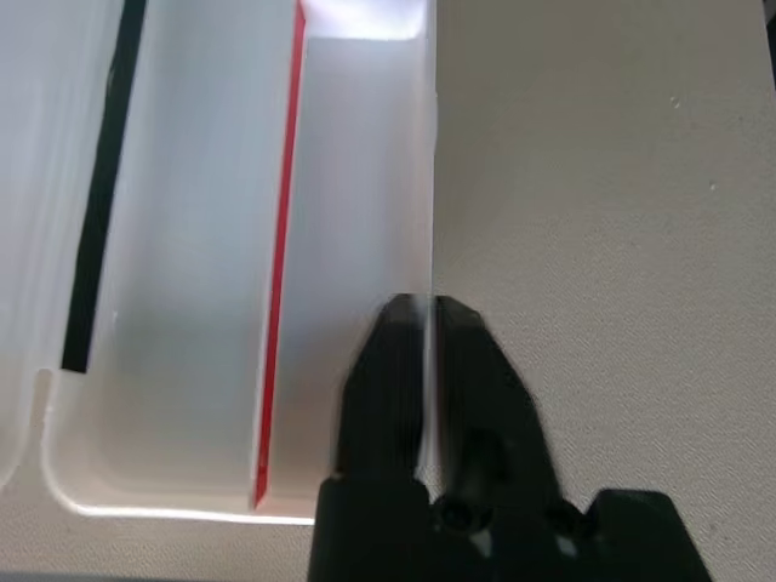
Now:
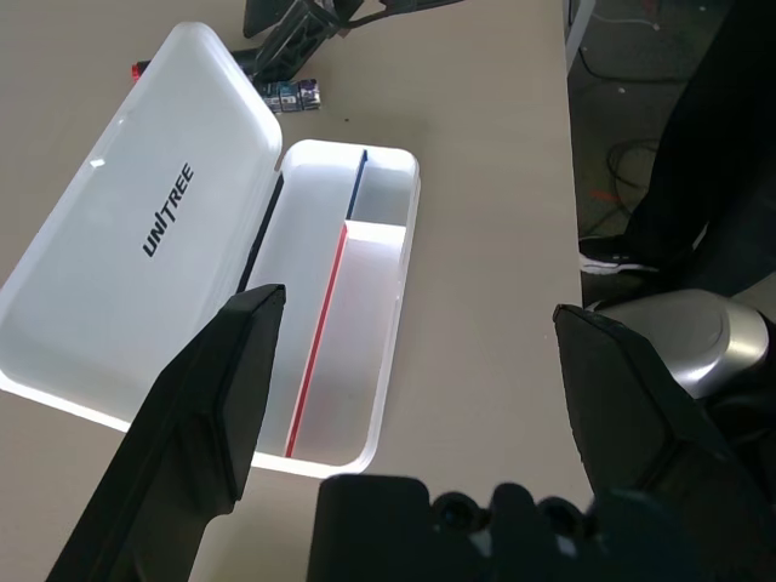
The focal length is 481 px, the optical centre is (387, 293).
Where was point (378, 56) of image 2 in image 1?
out of view
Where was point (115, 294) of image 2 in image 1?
out of view
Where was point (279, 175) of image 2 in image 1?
out of view
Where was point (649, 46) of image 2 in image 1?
out of view
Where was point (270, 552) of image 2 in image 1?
out of view
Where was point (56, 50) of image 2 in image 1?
out of view
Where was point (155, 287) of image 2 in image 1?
out of view
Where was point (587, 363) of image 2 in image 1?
on the gripper
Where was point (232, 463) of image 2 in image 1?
on the gripper
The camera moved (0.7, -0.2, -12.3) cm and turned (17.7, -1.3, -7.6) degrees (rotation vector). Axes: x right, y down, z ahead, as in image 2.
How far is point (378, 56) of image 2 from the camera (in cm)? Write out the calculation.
Match in image 1: out of view, so can't triangulate
Depth by eye ≈ 38.6 cm
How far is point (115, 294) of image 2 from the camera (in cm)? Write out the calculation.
Match in image 1: out of view, so can't triangulate
Depth by eye ≈ 19.8 cm
